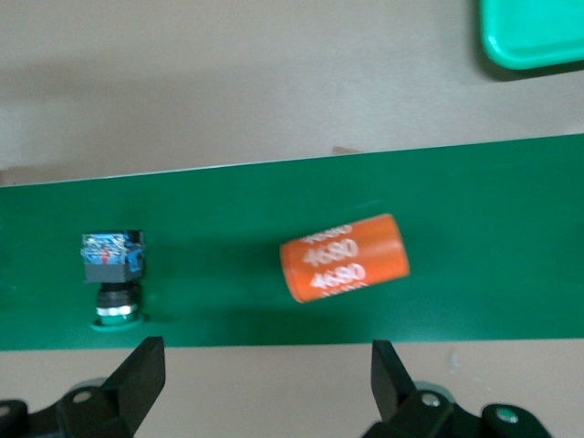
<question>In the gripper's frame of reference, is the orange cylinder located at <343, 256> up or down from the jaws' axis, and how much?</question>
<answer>3.2 centimeters up.</answer>
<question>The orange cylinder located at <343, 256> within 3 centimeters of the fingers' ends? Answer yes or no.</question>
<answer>No.</answer>
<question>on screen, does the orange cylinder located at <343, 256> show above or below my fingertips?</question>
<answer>Above.</answer>
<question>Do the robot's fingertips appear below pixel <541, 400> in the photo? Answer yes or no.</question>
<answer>No.</answer>
